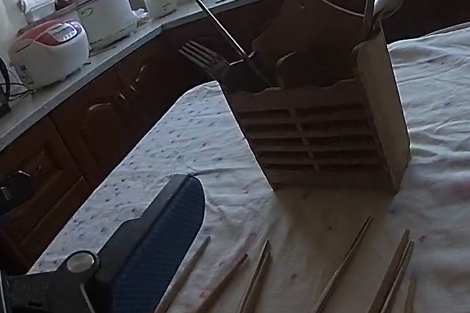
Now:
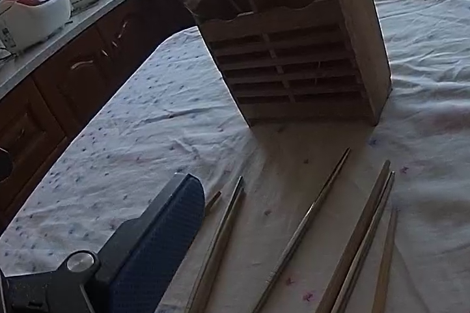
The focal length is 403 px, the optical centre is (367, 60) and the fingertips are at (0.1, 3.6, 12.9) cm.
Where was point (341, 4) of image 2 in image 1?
[365, 86]
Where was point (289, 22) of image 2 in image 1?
[315, 99]
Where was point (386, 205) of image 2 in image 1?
[405, 272]
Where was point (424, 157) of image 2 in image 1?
[441, 226]
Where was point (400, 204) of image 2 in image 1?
[418, 272]
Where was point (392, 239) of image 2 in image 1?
[411, 304]
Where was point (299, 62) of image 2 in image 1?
[324, 135]
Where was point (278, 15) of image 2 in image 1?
[305, 92]
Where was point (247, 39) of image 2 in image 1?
[273, 111]
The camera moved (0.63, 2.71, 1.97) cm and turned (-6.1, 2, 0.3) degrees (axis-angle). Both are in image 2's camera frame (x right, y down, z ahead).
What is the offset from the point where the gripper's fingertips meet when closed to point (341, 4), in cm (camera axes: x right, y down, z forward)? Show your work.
Match in image 1: (365, 86)
Lens distortion: small
With the camera's turn undone = (365, 86) rotated by (6.1, -2, -0.3) degrees = (351, 43)
Disparity in y = 43 - 4 = 39 px
Pixels from centre = 43 - 60 = -17 px
Depth = (focal length * move down - pixels from centre * move ahead) / disparity = (403 * 2.71 - (-17) * 1.97) / 39 = (1092.13 - (-33.49)) / 39 = 1125.62 / 39 = 28.9 cm
Right of the camera = (x - centre x) * depth / focal length = (341 - 367) * 28.9 / 403 = -1.9 cm
Down from the camera = (y - centre y) * depth / focal length = (4 - 60) * 28.9 / 403 = -4.0 cm
From the fingertips = (right, down, depth) - fingertips = (-1.9, -4.0, 28.9) - (0.1, 3.6, 12.9) = (-2.0, -7.6, 16.0) cm
If I closed now, would that point be between the fingertips? no
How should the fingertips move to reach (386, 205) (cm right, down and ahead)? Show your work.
Match in image 1: (405, 272)
Lens distortion: too large to triangulate
Estimated depth ≈ 25.7 cm
Right of the camera ≈ 1.3 cm
Down from the camera ≈ 9.7 cm
From the fingertips = (right, down, depth) - fingertips = (1.3, 9.7, 25.7) - (0.1, 3.6, 12.9) = (1.2, 6.1, 12.8) cm
If I closed now, would that point be between the fingertips? no
